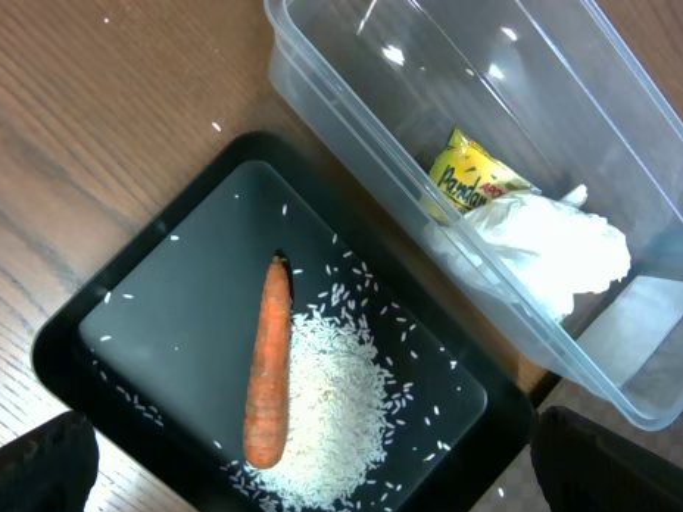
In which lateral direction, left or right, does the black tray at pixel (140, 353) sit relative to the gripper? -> Left.
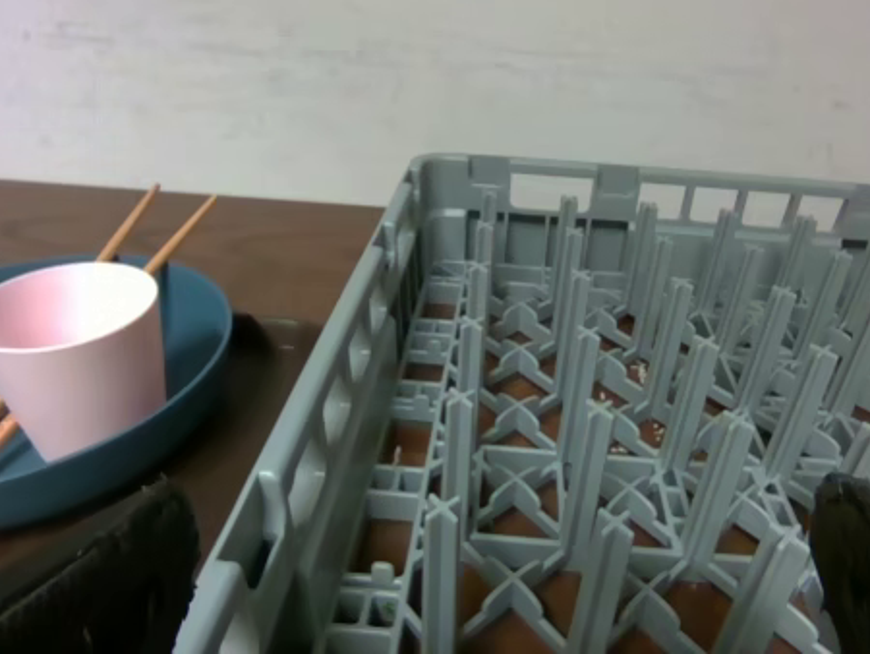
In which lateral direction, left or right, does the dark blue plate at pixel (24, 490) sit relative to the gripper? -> Left.
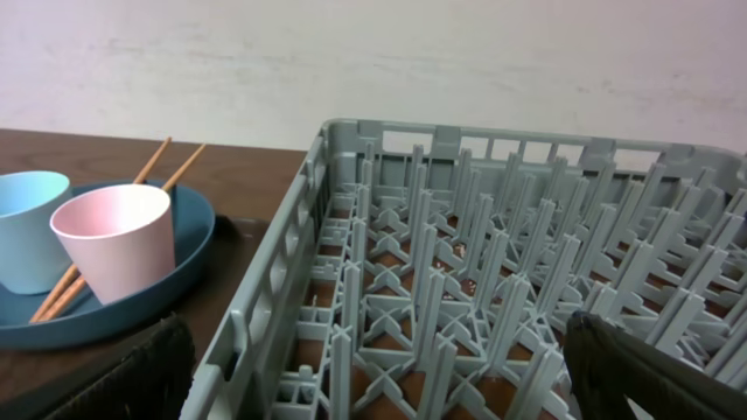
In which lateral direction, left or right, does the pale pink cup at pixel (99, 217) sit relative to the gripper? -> Left.
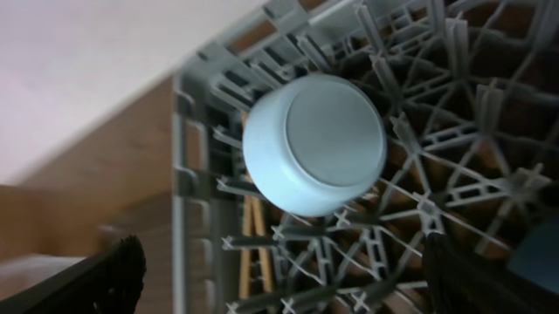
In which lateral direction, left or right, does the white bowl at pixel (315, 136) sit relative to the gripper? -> Right.
